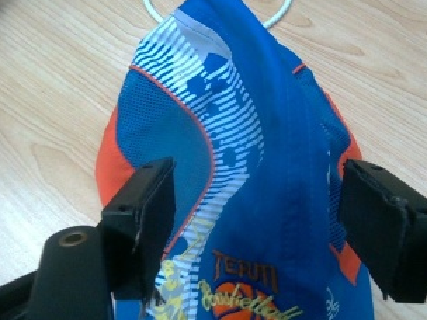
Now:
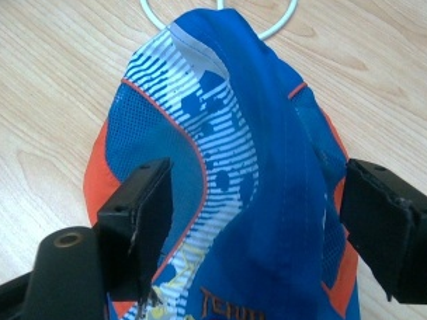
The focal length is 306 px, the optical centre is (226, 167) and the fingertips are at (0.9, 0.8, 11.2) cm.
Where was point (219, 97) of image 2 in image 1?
[223, 77]
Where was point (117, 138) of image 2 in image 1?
[127, 121]
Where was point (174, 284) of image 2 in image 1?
[186, 256]
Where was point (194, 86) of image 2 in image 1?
[199, 68]
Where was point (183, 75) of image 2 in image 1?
[187, 58]
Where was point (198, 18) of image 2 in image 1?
[201, 3]
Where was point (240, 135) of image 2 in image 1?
[245, 110]
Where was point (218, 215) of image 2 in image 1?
[226, 188]
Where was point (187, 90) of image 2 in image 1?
[192, 72]
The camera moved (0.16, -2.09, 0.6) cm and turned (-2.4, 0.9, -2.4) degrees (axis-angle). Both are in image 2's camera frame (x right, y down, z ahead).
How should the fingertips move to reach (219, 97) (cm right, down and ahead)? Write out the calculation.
In image 1: (223, 77)
Lens distortion: small
Corrected for the turn = (223, 77) rotated by (2.4, -0.9, 2.4) degrees = (222, 63)
Parallax in y = 63 - 97 = -34 px
Pixels from centre = 63 - 167 = -104 px
Depth = (focal length · move down - pixels from centre · move ahead) / parallax = (306 · (-2.09) - (-104) · 0.6) / (-34) = (-639.54 - (-62.4)) / (-34) = -577.14 / (-34) = 17.0 cm
Right of the camera = (x - centre x) · depth / focal length = (219 - 226) · 17.0 / 306 = -0.4 cm
Down from the camera = (y - centre y) · depth / focal length = (97 - 167) · 17.0 / 306 = -3.9 cm
From the fingertips = (right, down, depth) - fingertips = (-0.4, -3.9, 17.0) - (0.9, 0.8, 11.2) = (-1.3, -4.7, 5.8) cm
Would closing now pinch that exact spot? no
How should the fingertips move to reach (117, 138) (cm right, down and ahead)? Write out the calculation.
In image 1: (127, 121)
Lens distortion: small
Corrected for the turn = (127, 121) rotated by (2.4, -0.9, 2.4) degrees = (123, 103)
Parallax in y = 103 - 138 = -35 px
Pixels from centre = 103 - 167 = -64 px
Depth = (focal length · move down - pixels from centre · move ahead) / parallax = (306 · (-2.09) - (-64) · 0.6) / (-35) = (-639.54 - (-38.4)) / (-35) = -601.14 / (-35) = 17.2 cm
Right of the camera = (x - centre x) · depth / focal length = (117 - 226) · 17.2 / 306 = -6.1 cm
Down from the camera = (y - centre y) · depth / focal length = (138 - 167) · 17.2 / 306 = -1.6 cm
From the fingertips = (right, down, depth) - fingertips = (-6.1, -1.6, 17.2) - (0.9, 0.8, 11.2) = (-7.0, -2.4, 6.0) cm
Would closing now pinch that exact spot? no
